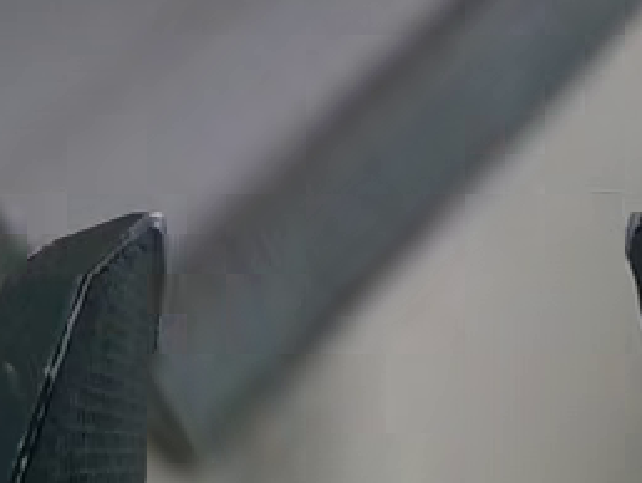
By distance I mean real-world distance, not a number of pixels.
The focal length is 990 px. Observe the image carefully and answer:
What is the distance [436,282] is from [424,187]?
0.016 meters

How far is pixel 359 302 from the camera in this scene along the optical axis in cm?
16.0

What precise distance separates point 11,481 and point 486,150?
12.3cm

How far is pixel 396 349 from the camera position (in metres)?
0.156

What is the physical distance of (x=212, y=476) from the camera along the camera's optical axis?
144mm

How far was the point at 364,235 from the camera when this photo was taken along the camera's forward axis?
0.513 feet

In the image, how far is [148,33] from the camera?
18.7 cm

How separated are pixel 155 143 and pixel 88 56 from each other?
0.024 m

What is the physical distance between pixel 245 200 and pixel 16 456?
0.108 meters

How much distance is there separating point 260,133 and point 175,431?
0.196ft

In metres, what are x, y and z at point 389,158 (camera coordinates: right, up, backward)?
(0.011, 0.014, -0.159)

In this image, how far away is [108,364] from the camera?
81 mm

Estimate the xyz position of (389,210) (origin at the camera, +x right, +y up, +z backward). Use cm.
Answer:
(1.1, 0.5, -15.9)

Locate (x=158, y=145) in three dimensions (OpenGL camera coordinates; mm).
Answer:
(-29, 17, -175)

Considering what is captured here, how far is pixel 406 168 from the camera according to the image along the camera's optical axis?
0.161 m

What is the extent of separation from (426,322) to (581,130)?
50 mm

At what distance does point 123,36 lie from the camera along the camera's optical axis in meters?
0.186

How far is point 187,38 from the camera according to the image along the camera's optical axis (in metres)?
0.187
